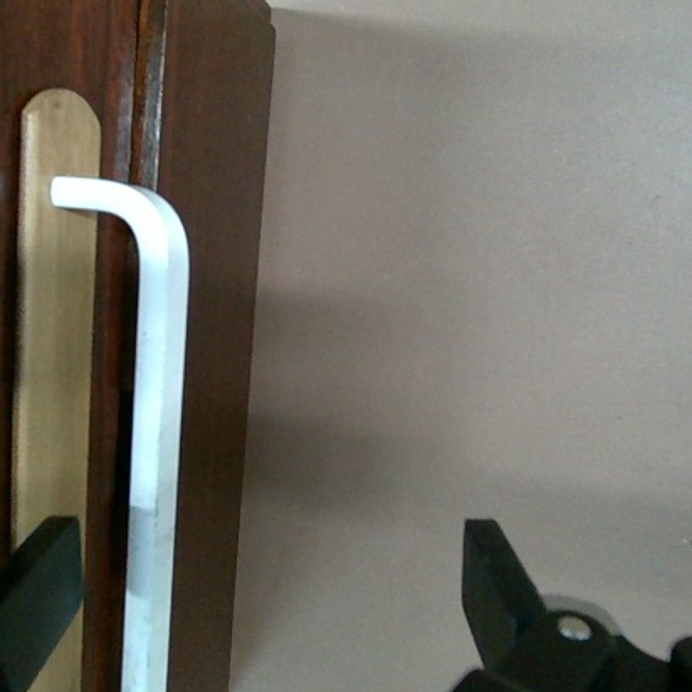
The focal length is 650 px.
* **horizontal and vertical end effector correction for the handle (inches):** 1.0 to the left and 3.2 up
